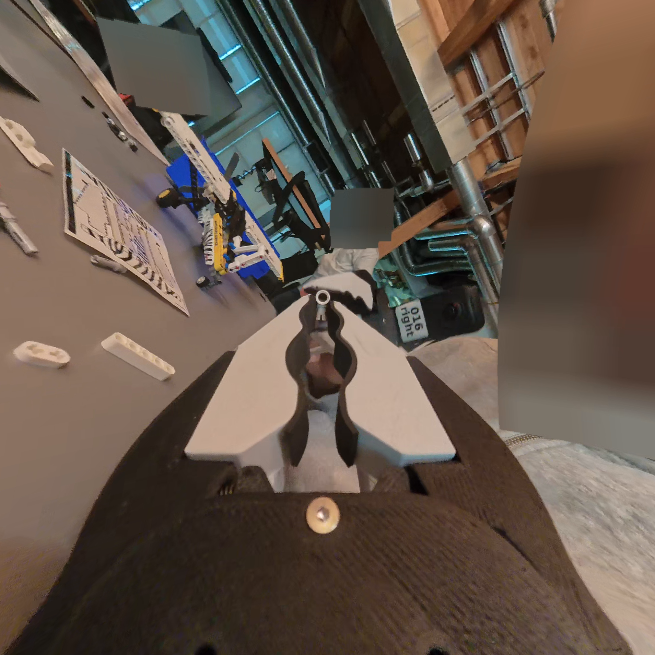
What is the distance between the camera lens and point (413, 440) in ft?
0.222

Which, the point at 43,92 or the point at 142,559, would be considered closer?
the point at 142,559

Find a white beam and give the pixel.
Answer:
[137, 355]

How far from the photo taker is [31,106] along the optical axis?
0.232 meters

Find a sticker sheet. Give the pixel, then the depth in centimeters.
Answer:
(115, 229), 22.2 centimeters

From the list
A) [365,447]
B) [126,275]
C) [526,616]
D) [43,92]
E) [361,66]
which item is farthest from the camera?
[361,66]

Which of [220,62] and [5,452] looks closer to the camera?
[5,452]

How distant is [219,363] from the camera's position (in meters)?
0.091

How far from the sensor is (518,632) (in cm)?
3.8

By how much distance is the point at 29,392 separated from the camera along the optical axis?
0.098 m

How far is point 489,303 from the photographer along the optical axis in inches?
120.74

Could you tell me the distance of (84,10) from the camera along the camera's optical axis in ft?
5.157

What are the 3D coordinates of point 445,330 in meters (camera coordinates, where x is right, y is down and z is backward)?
(0.111, 0.003, -0.261)

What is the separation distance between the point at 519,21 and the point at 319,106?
3346 millimetres

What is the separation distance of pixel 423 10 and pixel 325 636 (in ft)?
13.405

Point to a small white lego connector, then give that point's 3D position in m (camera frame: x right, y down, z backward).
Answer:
[322,297], at (-0.003, -0.015, -0.137)

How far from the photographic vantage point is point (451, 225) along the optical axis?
291.1cm

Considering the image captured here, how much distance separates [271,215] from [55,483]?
1942mm

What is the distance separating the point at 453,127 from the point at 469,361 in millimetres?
3010

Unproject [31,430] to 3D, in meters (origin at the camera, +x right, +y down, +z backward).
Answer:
(-0.098, 0.034, -0.092)
